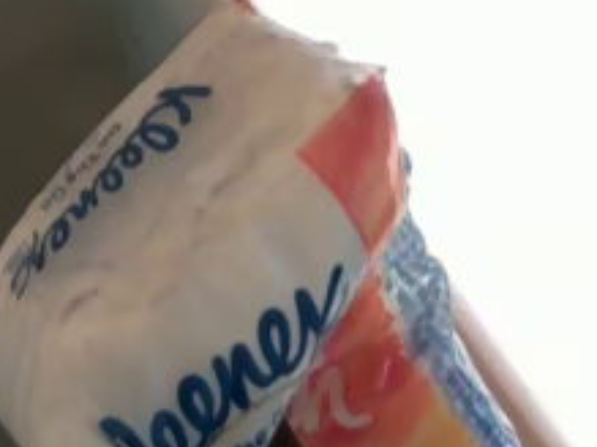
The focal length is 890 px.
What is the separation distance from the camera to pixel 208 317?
70 millimetres

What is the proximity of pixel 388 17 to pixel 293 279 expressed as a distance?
53.3 cm

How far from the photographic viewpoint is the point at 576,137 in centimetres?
56.9

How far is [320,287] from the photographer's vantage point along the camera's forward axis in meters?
0.074

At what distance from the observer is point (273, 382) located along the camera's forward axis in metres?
0.072

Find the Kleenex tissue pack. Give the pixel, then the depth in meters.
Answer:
(222,301), 0.070 meters

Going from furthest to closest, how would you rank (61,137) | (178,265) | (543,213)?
1. (543,213)
2. (61,137)
3. (178,265)

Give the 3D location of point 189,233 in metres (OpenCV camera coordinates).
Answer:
(-0.009, 0.001, 0.071)

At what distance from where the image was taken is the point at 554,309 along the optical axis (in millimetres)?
666

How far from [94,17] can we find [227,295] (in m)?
0.520

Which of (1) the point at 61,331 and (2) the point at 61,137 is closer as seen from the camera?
(1) the point at 61,331

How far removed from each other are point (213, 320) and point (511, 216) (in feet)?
1.906

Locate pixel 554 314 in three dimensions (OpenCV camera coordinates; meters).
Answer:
(0.175, 0.062, 0.670)

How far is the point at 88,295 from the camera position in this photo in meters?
0.072

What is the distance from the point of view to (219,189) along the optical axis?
2.87 inches

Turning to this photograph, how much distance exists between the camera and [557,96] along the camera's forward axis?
559 millimetres
